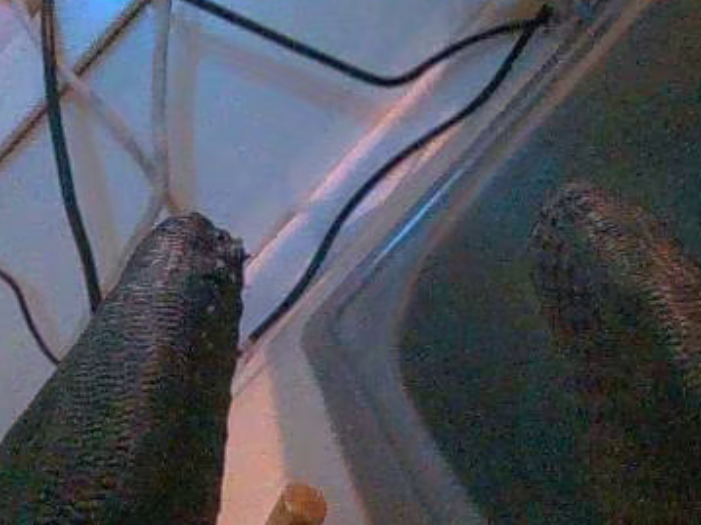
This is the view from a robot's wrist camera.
Would you say point 412,264 lies more than 82cm from where the camera is?
no
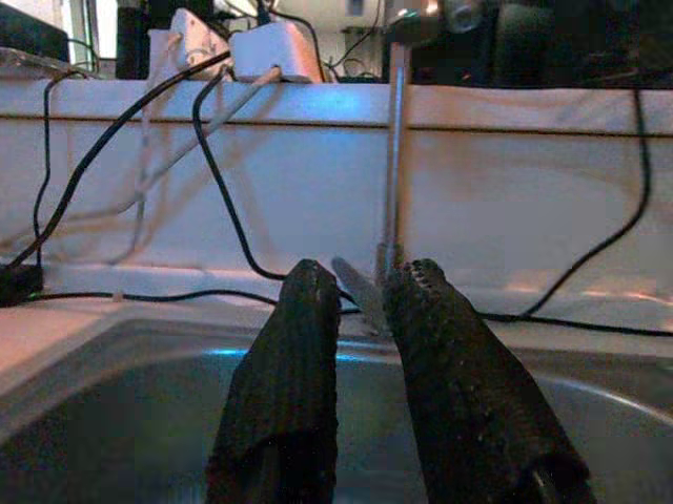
Would you say point 306,436 lies more than 4cm from where the camera is?
yes
